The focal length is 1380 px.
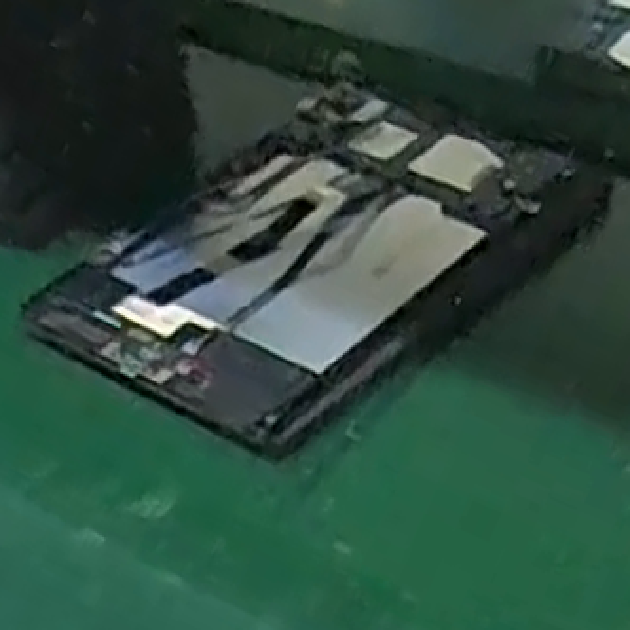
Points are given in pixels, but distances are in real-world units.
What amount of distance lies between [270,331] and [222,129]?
0.205m

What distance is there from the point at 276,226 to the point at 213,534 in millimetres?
194

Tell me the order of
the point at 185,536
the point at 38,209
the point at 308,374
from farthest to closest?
the point at 38,209
the point at 308,374
the point at 185,536

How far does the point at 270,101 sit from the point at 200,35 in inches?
2.26

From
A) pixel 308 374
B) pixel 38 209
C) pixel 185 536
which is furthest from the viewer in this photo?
pixel 38 209

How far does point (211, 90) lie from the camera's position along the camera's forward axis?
2.516ft

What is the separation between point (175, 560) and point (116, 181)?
27.3 centimetres

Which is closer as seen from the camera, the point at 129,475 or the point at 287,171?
the point at 129,475

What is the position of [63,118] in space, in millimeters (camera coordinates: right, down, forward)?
(-121, -93, 680)

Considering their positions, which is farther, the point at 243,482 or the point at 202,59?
the point at 202,59

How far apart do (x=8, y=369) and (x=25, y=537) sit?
101 millimetres

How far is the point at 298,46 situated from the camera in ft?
2.551

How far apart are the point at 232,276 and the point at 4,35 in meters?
0.156

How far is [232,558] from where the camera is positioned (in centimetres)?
50.7

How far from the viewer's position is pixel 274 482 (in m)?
0.535

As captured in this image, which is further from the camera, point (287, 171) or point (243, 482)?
point (287, 171)

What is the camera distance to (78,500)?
1.753ft

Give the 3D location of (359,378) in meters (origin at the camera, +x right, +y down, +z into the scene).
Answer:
(0.019, 0.027, 0.582)

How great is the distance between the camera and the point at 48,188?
2.260 ft

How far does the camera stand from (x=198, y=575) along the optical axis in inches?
19.78

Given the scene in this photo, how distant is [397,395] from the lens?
57.9 centimetres

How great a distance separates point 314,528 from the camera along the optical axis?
517 mm

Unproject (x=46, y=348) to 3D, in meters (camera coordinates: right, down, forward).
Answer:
(-0.117, 0.015, 0.605)
